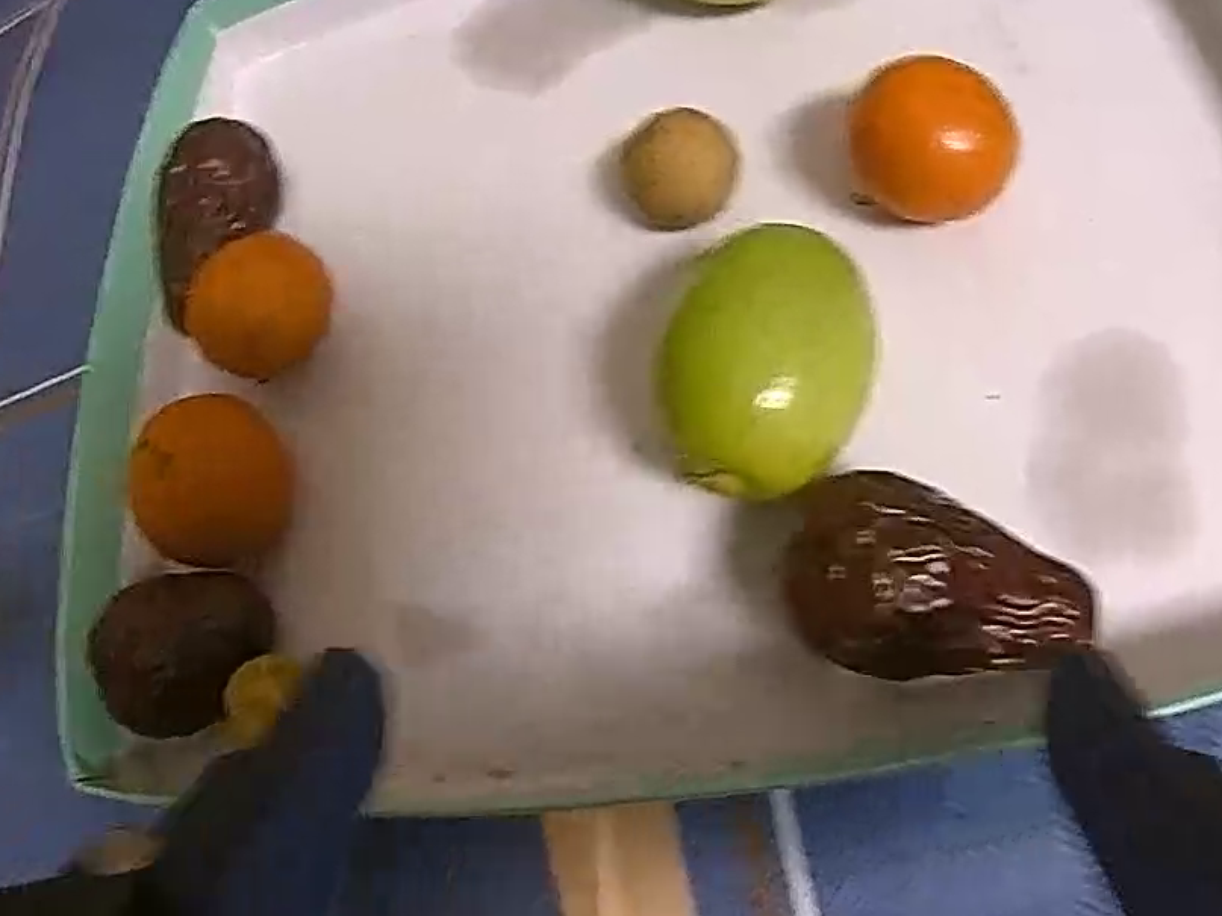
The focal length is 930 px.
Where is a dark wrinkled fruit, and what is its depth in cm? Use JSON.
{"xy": [901, 582], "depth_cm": 14.2}
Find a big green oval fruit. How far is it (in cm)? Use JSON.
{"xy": [774, 342], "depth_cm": 15.1}
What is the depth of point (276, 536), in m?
0.20
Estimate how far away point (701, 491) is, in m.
0.18
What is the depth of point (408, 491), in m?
0.19
